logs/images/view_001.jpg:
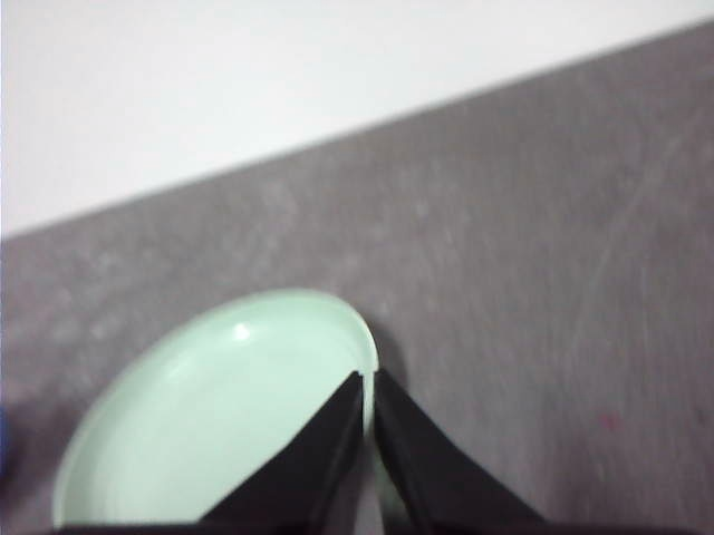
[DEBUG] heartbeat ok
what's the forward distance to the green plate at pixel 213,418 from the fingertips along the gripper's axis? 16.5 centimeters
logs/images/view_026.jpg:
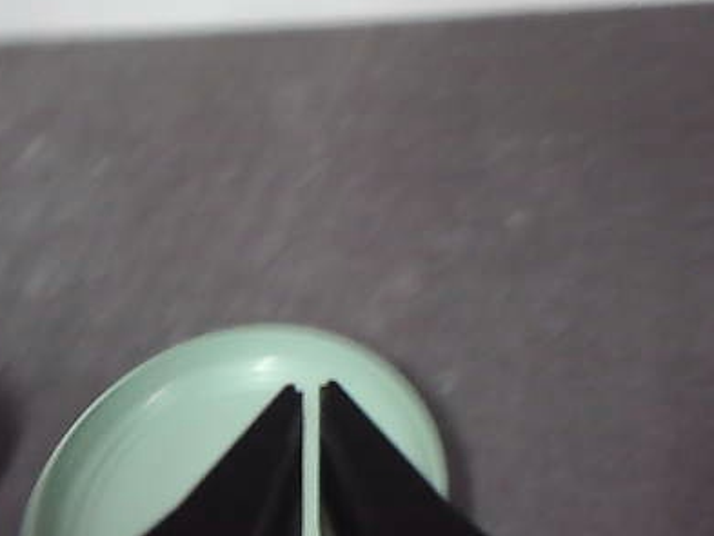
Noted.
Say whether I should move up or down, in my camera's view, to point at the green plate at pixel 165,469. Down
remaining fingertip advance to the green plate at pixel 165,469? 24.4 centimeters
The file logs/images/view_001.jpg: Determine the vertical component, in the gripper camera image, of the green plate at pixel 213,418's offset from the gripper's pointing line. Down 13.8 centimeters
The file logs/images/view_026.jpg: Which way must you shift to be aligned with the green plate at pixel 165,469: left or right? Left
